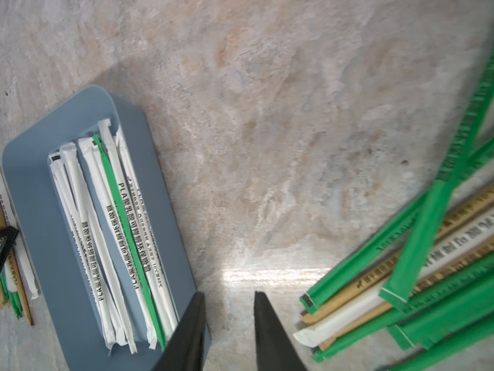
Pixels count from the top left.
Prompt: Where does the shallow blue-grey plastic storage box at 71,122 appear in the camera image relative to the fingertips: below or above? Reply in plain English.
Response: The shallow blue-grey plastic storage box at 71,122 appears above the fingertips in the camera image.

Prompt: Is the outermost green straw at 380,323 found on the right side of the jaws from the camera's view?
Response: Yes

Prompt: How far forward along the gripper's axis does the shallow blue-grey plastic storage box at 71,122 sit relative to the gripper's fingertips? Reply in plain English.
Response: Along where the gripper points, the separation between its tips and the shallow blue-grey plastic storage box is 15.5 cm.

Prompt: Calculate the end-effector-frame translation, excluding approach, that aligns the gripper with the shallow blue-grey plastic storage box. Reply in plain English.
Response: To line the gripper up with the shallow blue-grey plastic storage box, it should move 17.3 cm to the left and 4.5 cm up.

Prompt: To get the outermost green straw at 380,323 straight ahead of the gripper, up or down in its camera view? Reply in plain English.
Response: To point straight at the outermost green straw at 380,323, the robot's hand shifts in its camera picture down.

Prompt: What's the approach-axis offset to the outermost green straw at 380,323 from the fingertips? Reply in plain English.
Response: The approach depth from the fingertips to the outermost green straw at 380,323 is about 3.3 cm.

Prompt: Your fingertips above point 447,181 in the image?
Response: No.

